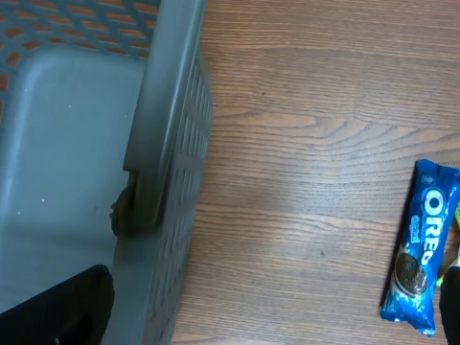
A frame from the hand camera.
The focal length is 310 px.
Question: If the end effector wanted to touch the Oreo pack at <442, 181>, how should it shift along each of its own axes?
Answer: 7.9 in to the right / 3.8 in down / 10.0 in forward

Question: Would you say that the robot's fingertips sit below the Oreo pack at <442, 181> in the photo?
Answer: yes

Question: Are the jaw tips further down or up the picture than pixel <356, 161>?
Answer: down

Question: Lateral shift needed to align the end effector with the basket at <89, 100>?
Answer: 8.9 in to the left

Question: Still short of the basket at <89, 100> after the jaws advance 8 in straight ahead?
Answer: yes

